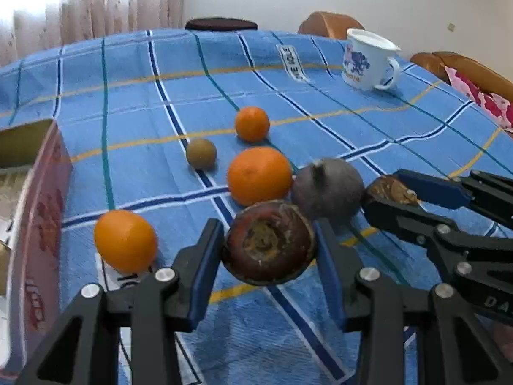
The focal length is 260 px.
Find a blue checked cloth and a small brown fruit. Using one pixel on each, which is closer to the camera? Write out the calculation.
Blue checked cloth: pixel (127, 91), depth ≈ 30.6 cm
Small brown fruit: pixel (201, 153), depth ≈ 20.2 cm
Depths: 20.2 < 30.6
Answer: small brown fruit
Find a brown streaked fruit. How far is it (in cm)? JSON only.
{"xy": [391, 190], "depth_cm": 14.1}
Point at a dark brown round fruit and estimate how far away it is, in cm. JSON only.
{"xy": [268, 245], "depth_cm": 10.2}
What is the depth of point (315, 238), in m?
0.107
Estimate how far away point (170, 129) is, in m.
0.249
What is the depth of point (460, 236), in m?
0.093
